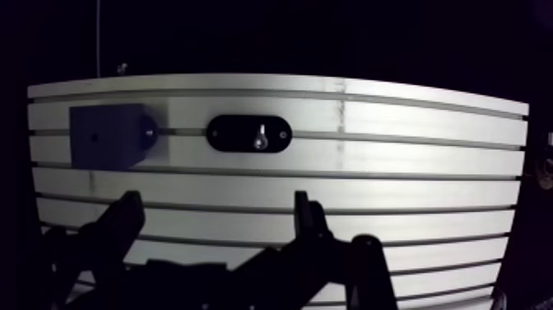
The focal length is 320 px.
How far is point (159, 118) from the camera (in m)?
0.386
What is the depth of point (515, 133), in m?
0.392
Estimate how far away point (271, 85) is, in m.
0.380
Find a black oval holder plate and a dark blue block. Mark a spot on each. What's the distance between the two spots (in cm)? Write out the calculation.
Black oval holder plate: pixel (233, 129), depth: about 38.0 cm
Dark blue block: pixel (113, 129), depth: about 31.7 cm
Offset in the image plane: about 12.8 cm
Depth offset = 38.0 - 31.7 = 6.3 cm
Distance = sqrt(offset in the image plane^2 + depth offset^2) = sqrt(12.8^2 + 6.3^2) = 14.3 cm
